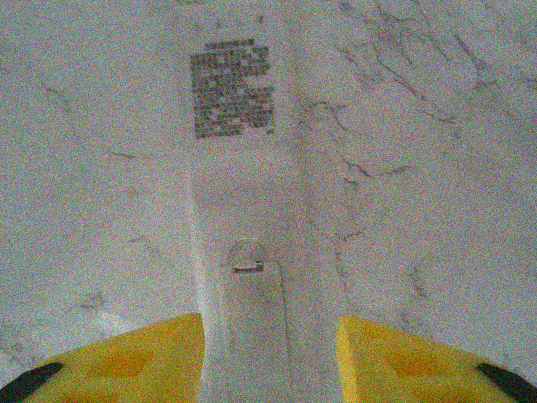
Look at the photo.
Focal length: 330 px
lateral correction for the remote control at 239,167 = left
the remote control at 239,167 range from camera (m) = 0.131
